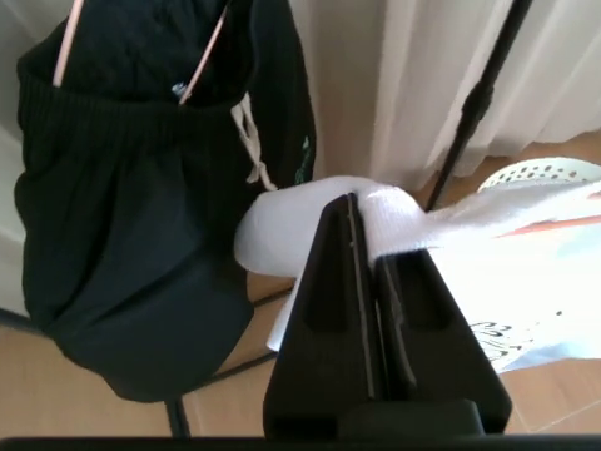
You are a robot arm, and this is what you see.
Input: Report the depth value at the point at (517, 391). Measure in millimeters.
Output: About 1086 millimeters.
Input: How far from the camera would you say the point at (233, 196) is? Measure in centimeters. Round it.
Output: About 44 centimeters.
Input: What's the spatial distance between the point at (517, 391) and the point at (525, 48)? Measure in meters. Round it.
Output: About 0.88 meters.
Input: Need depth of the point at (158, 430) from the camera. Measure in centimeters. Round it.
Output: About 114 centimeters.
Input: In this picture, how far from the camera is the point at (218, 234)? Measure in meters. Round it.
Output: About 0.43 meters.
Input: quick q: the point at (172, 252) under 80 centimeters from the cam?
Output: Yes.
